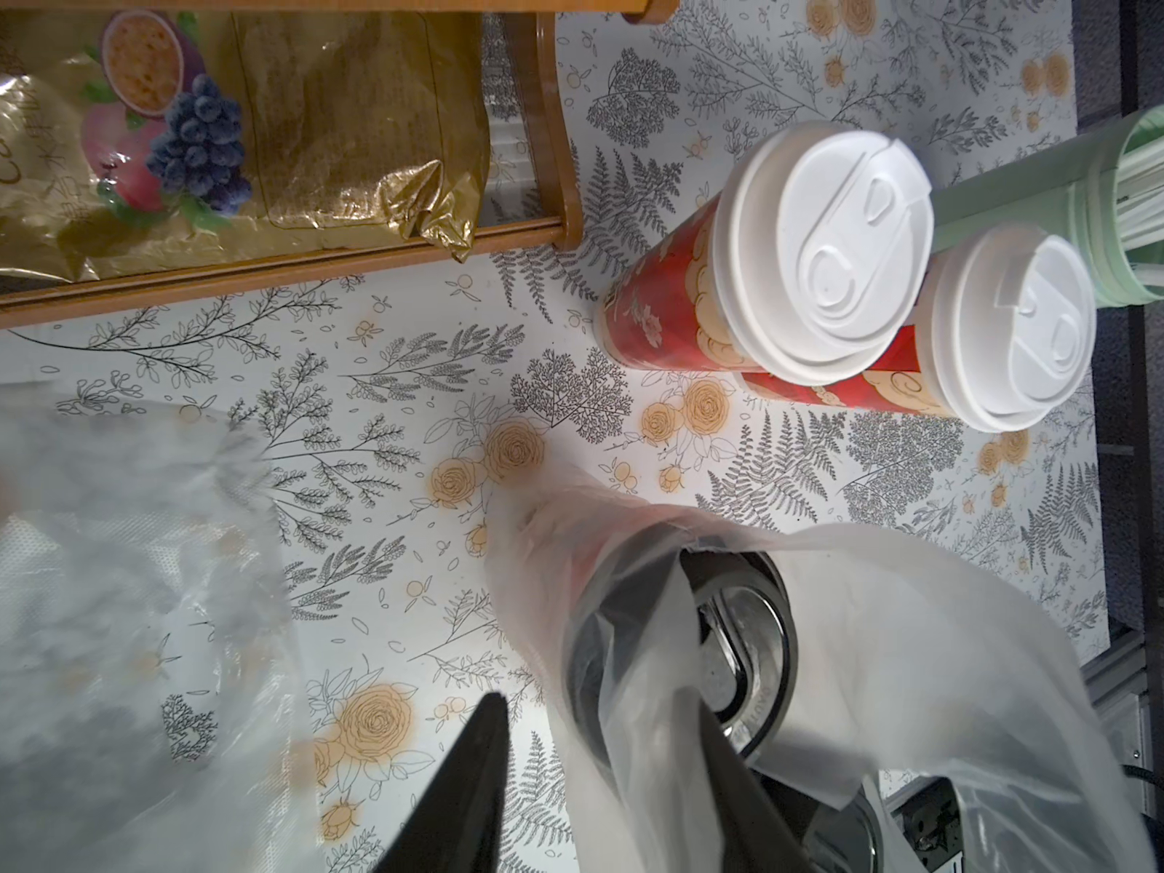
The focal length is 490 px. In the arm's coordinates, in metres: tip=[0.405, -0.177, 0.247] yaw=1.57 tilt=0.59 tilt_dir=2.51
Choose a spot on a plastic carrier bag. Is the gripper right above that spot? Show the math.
Plastic carrier bag: pixel (93, 729)
Where the gripper would land: (450, 519)
Gap right in the image: about -0.176 m
Gap up in the image: about -0.089 m
Image right, in the arm's axes = (cos(yaw), sin(yaw)) = (cos(1.57), sin(1.57)) = (0.001, 1.000)
Image up, in the arm's axes = (-sin(yaw), cos(yaw)) = (-1.000, 0.001)
Move = gap right * image right + gap up * image up = -0.176 * (0.001, 1.000) + (-0.089) * (-1.000, 0.001) = (0.089, -0.176) m
Goal = tip + move = (0.405, -0.177) + (0.089, -0.176) = (0.494, -0.353) m
Distance to move = sqrt(0.089^2 + (-0.176)^2) = 0.197 m
Lined up (within 0.02 m)? 0.197 >= 0.02, so no
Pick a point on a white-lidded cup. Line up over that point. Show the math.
White-lidded cup: pixel (777, 286)
Where the gripper would land: (450, 519)
Gap right in the image: about 0.086 m
Gap up in the image: about 0.096 m
Image right, in the arm's axes = (cos(yaw), sin(yaw)) = (cos(1.57), sin(1.57)) = (0.001, 1.000)
Image up, in the arm's axes = (-sin(yaw), cos(yaw)) = (-1.000, 0.001)
Move = gap right * image right + gap up * image up = 0.086 * (0.001, 1.000) + 0.096 * (-1.000, 0.001) = (-0.096, 0.086) m
Goal = tip + move = (0.405, -0.177) + (-0.096, 0.086) = (0.309, -0.091) m
Distance to move = sqrt((-0.096)^2 + 0.086^2) = 0.129 m
Lined up before the move (within 0.02 m)? 0.129 >= 0.02, so no
